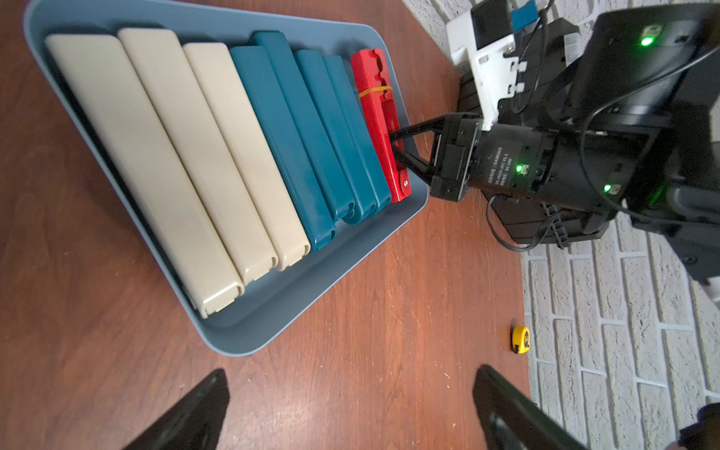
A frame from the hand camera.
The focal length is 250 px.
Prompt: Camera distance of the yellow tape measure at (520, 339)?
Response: Approximately 0.569 m.

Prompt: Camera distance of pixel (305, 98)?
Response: Approximately 0.204 m.

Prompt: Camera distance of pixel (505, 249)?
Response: Approximately 0.624 m.

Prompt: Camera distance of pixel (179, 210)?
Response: Approximately 0.139 m.

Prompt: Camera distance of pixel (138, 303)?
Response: Approximately 0.151 m.

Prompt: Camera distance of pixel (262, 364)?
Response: Approximately 0.196 m.

